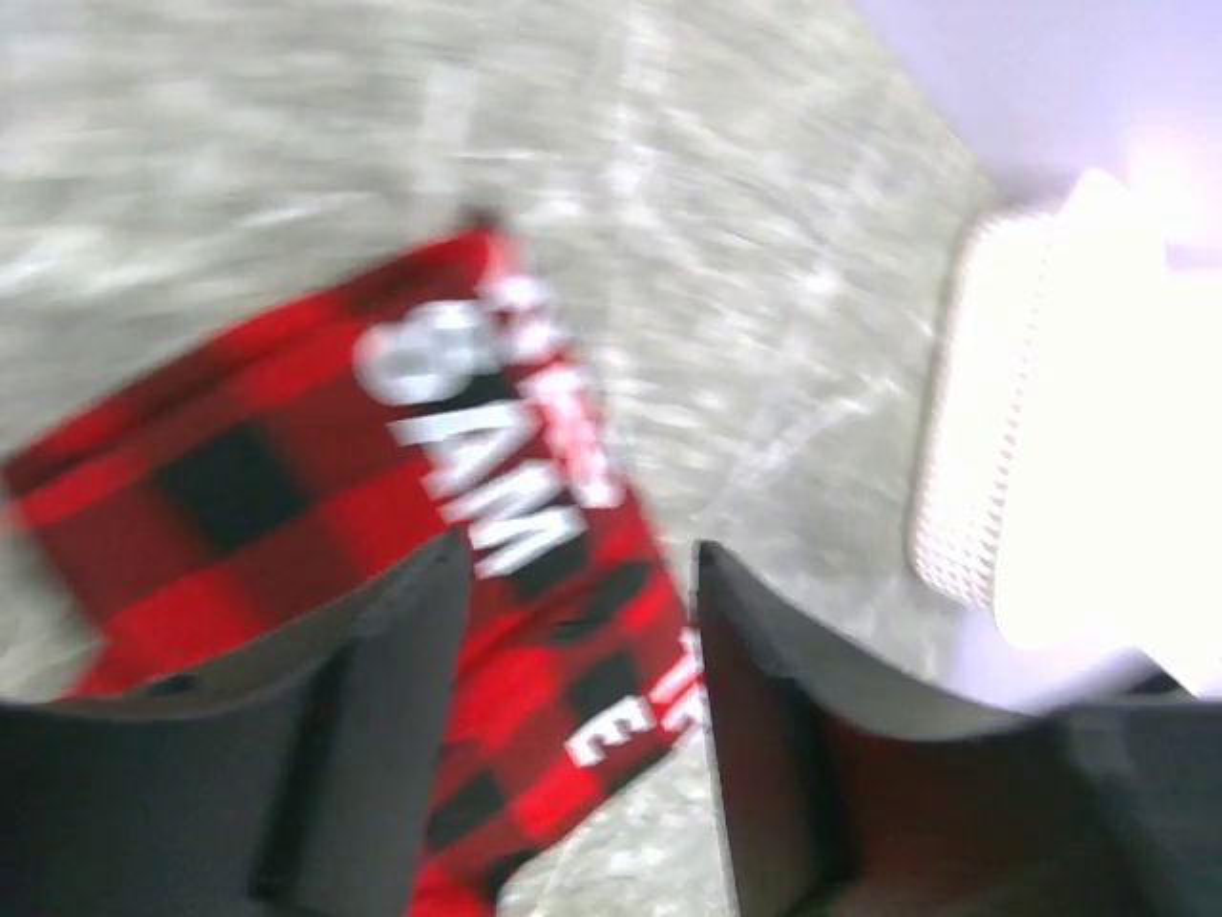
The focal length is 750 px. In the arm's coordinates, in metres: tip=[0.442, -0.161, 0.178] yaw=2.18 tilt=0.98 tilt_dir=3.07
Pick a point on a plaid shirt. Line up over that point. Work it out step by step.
Plaid shirt: at (260, 476)
Spot straight below the gripper: (334, 467)
Gap right in the picture ≈ -0.021 m
Gap up in the picture ≈ -0.002 m
Picture right, in the arm's axes = (cos(yaw), sin(yaw)) = (cos(2.18), sin(2.18)) = (-0.572, 0.820)
Picture up, in the arm's axes = (-sin(yaw), cos(yaw)) = (-0.820, -0.572)
Move = gap right × picture right + gap up × picture up = -0.021 × (-0.572, 0.820) + (-0.002) × (-0.820, -0.572) = (0.014, -0.016) m
Goal = tip + move = (0.442, -0.161) + (0.014, -0.016) = (0.456, -0.177) m
Length of the move = √(0.014² + (-0.016)²) = 0.021 m
Lined up to begin with (within 0.02 m)? 0.021 ≥ 0.02, so no
